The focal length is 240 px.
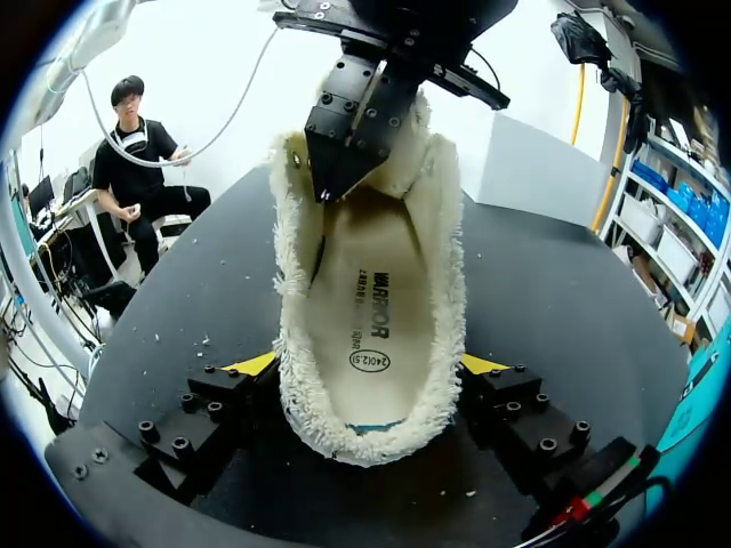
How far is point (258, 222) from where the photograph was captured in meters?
0.24

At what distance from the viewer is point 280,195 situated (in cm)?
9.4

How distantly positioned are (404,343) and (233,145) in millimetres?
1777

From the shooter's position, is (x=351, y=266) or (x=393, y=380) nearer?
(x=393, y=380)

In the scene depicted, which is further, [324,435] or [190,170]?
[190,170]

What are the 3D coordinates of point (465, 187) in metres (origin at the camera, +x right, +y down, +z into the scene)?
(0.164, -0.138, 0.360)

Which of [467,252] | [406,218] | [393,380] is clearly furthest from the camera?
[467,252]

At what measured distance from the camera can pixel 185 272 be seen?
0.17 m

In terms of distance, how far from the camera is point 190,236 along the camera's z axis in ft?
0.70

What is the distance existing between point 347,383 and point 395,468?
0.05 metres

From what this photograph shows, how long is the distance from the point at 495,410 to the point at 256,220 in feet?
0.85

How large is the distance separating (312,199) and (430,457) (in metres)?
0.14

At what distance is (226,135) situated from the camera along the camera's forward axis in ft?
4.12

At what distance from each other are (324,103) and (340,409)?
0.451 feet

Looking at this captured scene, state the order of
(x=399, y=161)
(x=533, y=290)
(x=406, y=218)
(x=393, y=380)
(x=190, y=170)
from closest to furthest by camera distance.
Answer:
(x=393, y=380)
(x=399, y=161)
(x=406, y=218)
(x=533, y=290)
(x=190, y=170)

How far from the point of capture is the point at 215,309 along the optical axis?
0.459 ft

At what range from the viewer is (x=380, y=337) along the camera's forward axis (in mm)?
107

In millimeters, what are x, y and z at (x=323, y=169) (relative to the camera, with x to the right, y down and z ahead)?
(-22, -52, 114)

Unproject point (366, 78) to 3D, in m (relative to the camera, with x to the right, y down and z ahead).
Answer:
(0.000, -0.097, 0.093)

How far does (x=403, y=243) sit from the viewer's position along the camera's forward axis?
0.13m

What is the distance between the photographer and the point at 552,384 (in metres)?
0.11

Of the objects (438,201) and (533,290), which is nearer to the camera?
(438,201)

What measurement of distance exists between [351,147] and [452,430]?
5.78 inches
